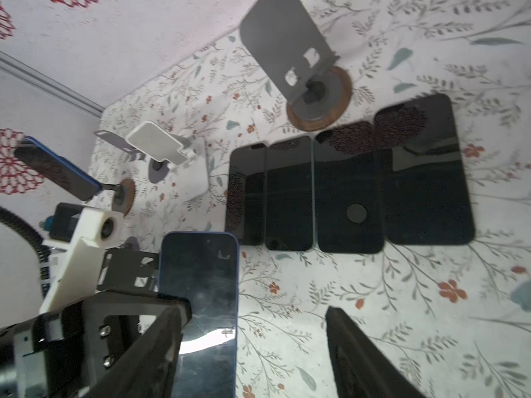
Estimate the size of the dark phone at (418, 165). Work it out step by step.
Real span ≈ 14.5 cm
Opposite edges: (407, 101), (432, 244)
Span in the image = √((432 - 407)² + (244 - 101)²) = 145 px
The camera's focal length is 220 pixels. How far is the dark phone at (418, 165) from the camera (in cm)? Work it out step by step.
Depth = focal length × real span / span in the image = 220 × 14.5 / 145 = 22.0 cm
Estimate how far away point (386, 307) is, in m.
0.223
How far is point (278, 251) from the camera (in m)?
0.298
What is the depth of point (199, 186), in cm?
40.1
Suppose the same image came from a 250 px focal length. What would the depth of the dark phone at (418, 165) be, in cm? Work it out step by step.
Depth = focal length × real span / span in the image = 250 × 14.5 / 145 = 25.0 cm
